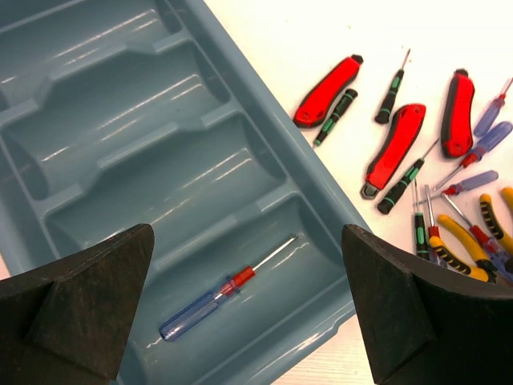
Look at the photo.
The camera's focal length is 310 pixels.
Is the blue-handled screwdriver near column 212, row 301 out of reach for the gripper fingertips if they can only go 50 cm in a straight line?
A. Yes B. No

B

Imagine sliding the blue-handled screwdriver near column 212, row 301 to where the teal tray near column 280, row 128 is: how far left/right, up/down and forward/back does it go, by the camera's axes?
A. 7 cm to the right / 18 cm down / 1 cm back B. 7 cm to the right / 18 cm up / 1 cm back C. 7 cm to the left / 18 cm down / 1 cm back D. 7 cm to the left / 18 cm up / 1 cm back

B

